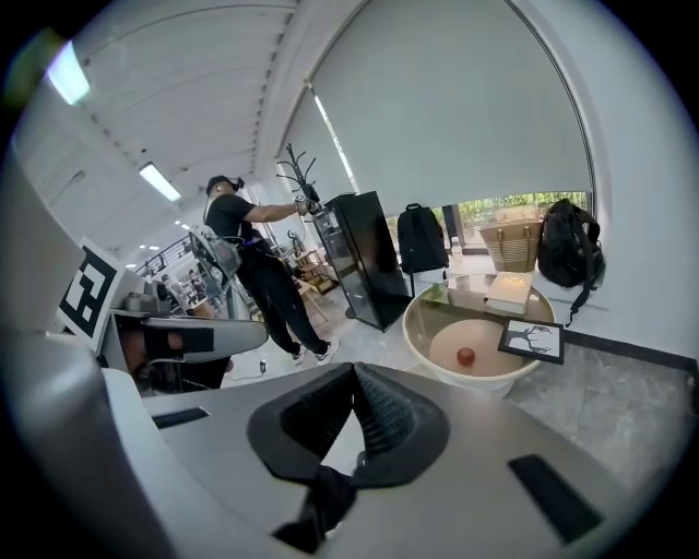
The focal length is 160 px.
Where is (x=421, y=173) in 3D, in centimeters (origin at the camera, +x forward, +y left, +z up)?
(108.9, -53.7, 81.7)

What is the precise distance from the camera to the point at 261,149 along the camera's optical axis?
2.619 m

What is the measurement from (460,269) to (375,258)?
64.2cm

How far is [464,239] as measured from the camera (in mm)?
1196

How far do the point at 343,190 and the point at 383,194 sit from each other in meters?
0.648

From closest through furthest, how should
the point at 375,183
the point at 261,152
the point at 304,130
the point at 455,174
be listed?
the point at 455,174
the point at 375,183
the point at 304,130
the point at 261,152

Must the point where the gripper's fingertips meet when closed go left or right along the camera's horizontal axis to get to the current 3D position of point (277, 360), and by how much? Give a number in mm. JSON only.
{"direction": "left", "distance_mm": 797}

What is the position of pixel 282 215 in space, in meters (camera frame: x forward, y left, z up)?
(1.144, 0.514, 0.478)

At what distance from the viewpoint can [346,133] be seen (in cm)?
137.5

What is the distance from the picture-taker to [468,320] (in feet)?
2.920

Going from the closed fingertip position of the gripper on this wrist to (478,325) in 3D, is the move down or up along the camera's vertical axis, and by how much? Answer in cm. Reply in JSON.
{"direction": "down", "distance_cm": 22.1}

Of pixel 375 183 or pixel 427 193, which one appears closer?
pixel 427 193

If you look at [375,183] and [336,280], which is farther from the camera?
[336,280]

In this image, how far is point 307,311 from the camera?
2522 millimetres

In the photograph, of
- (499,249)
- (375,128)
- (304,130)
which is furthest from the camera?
(304,130)

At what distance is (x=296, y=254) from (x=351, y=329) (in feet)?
7.541

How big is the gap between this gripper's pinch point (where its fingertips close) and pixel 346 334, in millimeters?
1618

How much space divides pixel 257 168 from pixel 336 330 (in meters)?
4.255

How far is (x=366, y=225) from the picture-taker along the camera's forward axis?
1224 millimetres

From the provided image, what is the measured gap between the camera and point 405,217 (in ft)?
4.132

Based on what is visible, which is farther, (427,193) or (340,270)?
(340,270)

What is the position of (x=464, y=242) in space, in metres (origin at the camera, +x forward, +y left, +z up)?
(1.205, -0.945, 0.304)

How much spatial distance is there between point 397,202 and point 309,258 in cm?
228.8

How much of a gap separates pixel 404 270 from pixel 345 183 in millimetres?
1268

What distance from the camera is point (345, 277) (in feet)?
4.836

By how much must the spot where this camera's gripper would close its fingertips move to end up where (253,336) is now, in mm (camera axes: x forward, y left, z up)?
(27, 81, 1)

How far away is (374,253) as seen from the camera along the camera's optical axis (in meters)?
1.291
